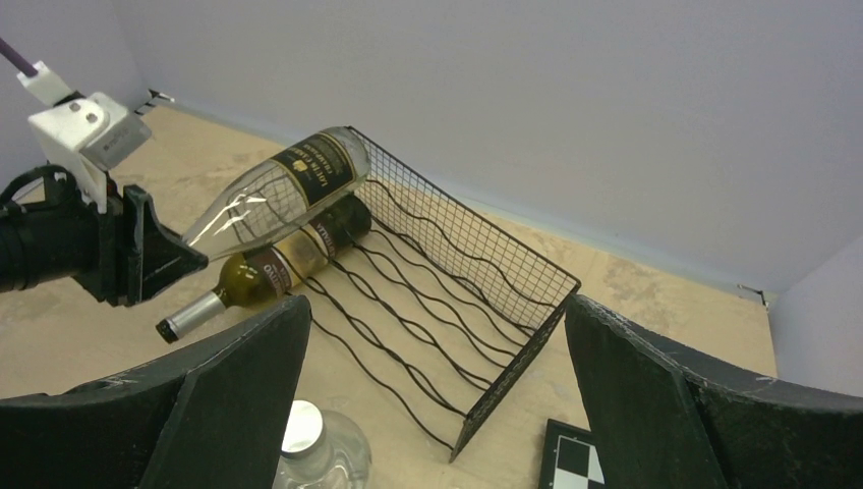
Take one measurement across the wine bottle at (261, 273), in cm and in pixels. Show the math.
Physical size ≈ 29.1 cm
Endpoints: (157, 328), (370, 216)
Size in the image = sqrt((370 - 157)^2 + (328 - 216)^2) = 241 px
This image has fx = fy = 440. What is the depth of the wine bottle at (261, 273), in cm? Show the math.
Depth = focal length * physical size / size in the image = 440 * 29.1 / 241 = 53.1 cm
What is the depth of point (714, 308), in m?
0.665
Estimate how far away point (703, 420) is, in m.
0.082
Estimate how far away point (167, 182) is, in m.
0.702
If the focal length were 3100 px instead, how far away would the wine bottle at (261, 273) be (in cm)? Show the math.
Depth = focal length * physical size / size in the image = 3100 * 29.1 / 241 = 374.3 cm
